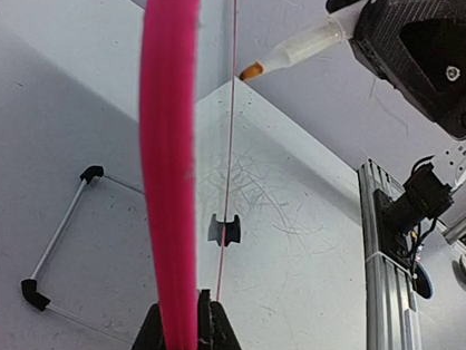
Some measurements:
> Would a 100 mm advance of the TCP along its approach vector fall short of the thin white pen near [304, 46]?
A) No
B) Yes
A
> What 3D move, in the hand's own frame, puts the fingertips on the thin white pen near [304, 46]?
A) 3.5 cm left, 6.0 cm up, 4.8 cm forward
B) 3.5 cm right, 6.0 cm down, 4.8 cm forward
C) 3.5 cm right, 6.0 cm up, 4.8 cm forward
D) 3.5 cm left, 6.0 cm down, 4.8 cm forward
C
